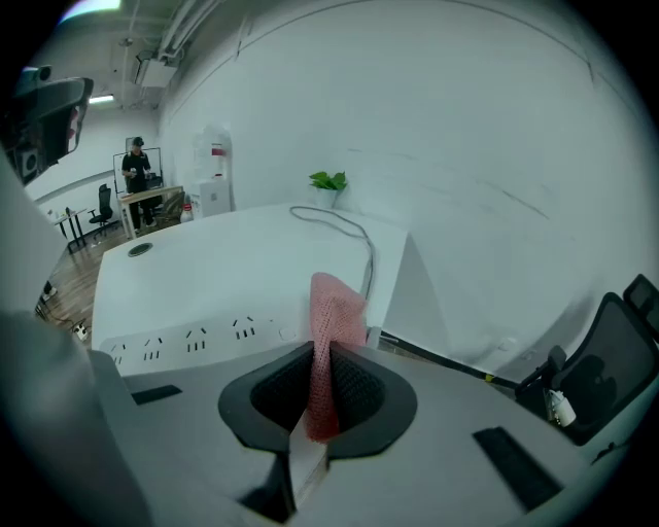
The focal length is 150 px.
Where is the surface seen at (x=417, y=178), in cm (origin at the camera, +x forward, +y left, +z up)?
(57.5, -38.8, 37.8)

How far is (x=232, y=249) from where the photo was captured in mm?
291

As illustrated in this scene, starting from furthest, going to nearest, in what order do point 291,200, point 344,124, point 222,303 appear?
point 291,200, point 344,124, point 222,303

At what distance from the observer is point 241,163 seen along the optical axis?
1.035m

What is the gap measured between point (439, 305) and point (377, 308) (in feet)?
2.522

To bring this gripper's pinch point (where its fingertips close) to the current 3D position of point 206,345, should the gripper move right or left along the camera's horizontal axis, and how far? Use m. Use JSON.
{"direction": "left", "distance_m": 0.116}

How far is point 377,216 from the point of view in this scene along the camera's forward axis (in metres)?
0.729

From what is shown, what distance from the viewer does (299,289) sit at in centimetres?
22.2

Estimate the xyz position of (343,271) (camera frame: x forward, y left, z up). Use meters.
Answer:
(0.283, -0.027, -0.012)

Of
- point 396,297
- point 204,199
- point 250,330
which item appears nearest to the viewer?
point 250,330

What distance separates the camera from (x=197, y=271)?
21.5 centimetres

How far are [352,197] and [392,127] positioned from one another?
0.383 meters

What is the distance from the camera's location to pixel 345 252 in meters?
0.351

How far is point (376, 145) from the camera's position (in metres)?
0.596

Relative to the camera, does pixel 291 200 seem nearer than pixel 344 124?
No

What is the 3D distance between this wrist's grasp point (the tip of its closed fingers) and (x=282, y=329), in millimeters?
72

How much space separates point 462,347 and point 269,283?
3.866 feet

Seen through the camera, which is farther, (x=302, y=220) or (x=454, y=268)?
(x=454, y=268)

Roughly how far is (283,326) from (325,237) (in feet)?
0.970

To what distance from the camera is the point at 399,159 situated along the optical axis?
577 millimetres

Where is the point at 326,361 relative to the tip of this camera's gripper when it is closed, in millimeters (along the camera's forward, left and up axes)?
(-16, -6, -9)

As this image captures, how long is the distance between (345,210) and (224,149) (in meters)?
1.242

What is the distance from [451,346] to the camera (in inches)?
30.40

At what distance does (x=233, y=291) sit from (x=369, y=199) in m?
0.715

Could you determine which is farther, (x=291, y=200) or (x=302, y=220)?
(x=291, y=200)

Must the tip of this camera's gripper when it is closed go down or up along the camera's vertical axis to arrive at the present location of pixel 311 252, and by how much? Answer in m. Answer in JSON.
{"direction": "up", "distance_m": 0.079}

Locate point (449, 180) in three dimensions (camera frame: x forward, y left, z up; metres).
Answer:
(0.511, -0.509, 0.356)
